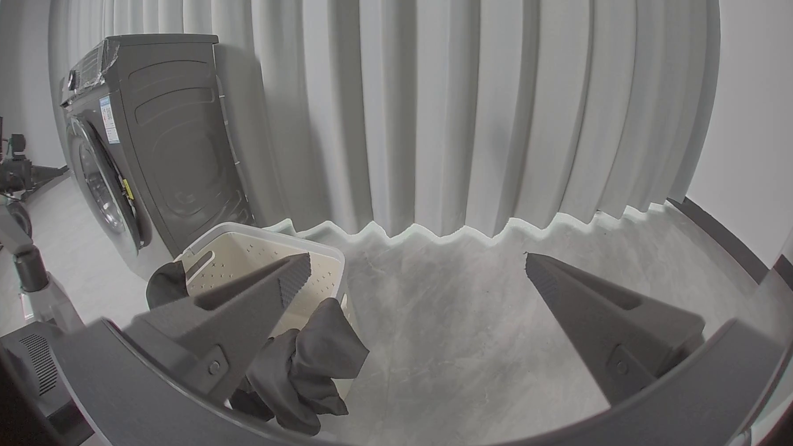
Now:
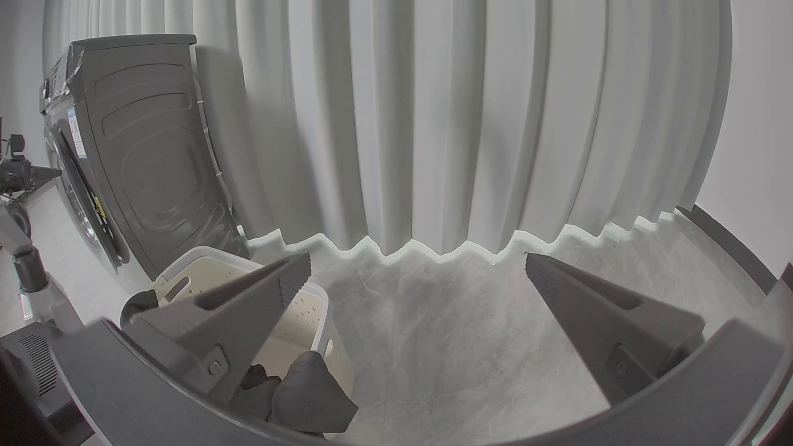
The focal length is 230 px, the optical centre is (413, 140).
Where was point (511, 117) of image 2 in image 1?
[503, 110]
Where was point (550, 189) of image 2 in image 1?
[541, 178]
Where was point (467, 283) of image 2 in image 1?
[464, 263]
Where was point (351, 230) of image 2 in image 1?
[358, 214]
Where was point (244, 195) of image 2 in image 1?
[259, 184]
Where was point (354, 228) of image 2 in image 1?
[361, 212]
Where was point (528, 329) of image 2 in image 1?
[521, 304]
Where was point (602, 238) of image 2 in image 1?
[592, 225]
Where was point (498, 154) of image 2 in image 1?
[492, 144]
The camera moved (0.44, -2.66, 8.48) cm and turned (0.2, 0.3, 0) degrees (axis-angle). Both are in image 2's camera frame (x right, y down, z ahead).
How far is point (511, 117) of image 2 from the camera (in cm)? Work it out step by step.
Same point in image 1: (503, 110)
Lens distortion: small
Without the rotation = (503, 110) rotated by (-0.2, -0.3, 0) degrees = (502, 111)
Disparity in x = 502 - 511 = -9 px, too small to triangulate
Depth by eye ~ 64.1 cm
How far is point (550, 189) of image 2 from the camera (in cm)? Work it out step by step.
Same point in image 1: (541, 178)
Lens distortion: too large to triangulate
Depth by eye ~ 74.9 cm
